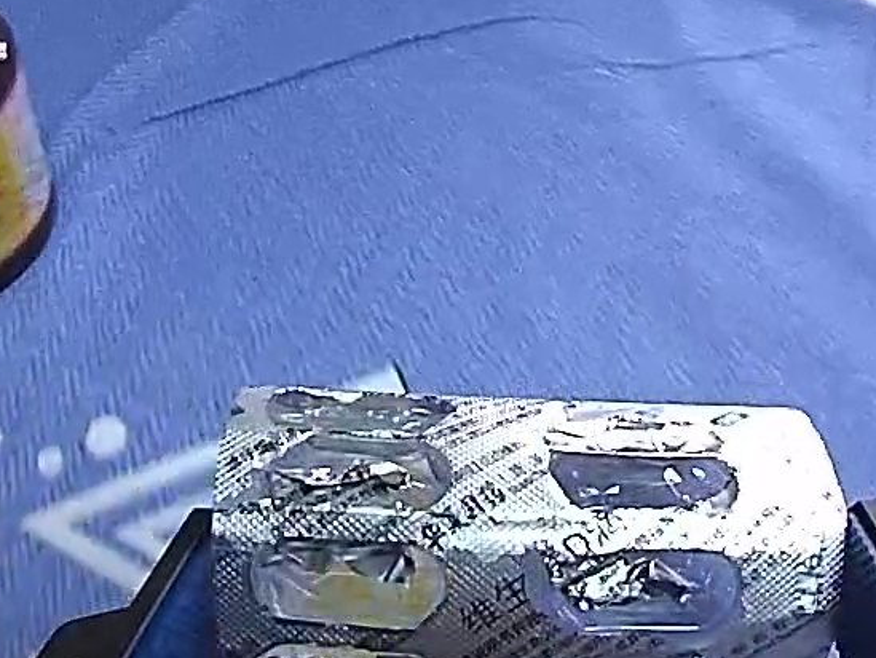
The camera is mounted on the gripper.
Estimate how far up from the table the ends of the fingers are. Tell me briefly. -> The tool tip's height over the table is 2.2 cm.
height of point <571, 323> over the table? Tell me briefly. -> Point <571, 323> is 0.0 cm above the table.
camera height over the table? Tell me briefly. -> The lens's height over the table is 14.5 cm.
